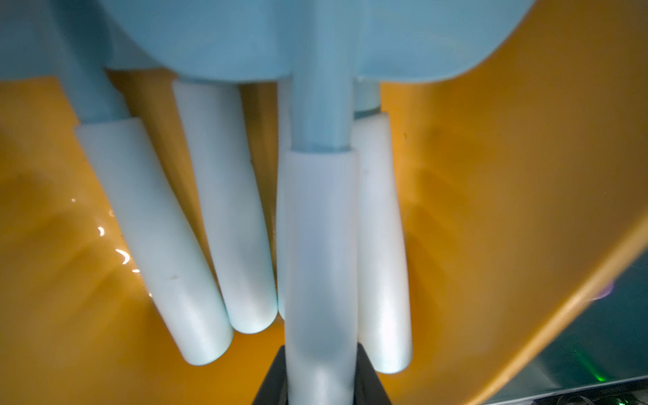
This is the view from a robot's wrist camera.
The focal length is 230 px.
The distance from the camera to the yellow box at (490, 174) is 6 centimeters.
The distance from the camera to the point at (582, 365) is 27 centimeters.
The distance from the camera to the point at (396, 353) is 10 centimeters.
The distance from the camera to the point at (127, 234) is 8 centimeters.
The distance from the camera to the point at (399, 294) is 9 centimeters.
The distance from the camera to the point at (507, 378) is 7 centimeters.
